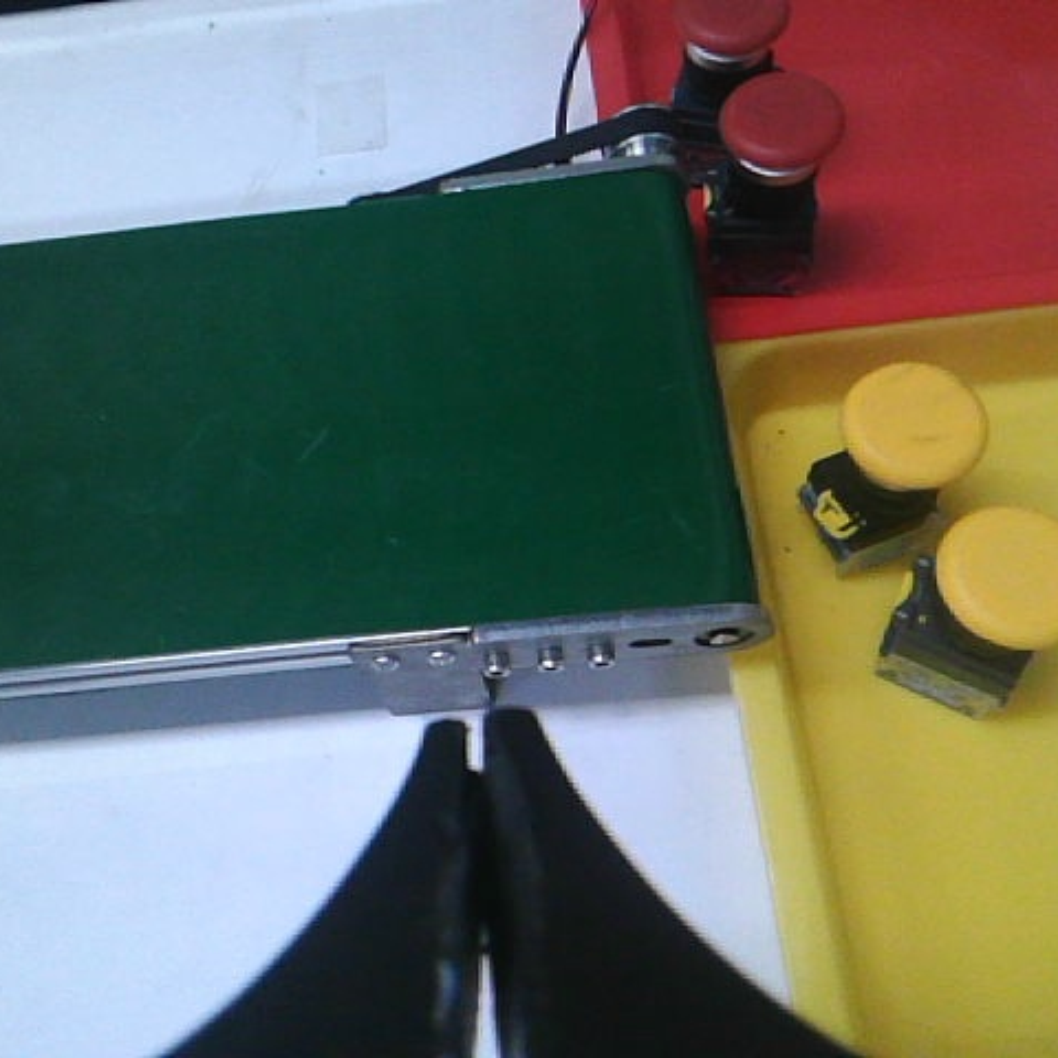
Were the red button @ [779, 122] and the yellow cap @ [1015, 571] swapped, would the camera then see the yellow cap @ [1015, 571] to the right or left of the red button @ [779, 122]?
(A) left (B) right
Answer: (A) left
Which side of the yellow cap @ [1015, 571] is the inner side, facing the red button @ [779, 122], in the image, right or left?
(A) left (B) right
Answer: (A) left
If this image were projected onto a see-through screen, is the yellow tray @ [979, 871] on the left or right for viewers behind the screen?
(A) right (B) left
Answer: (B) left
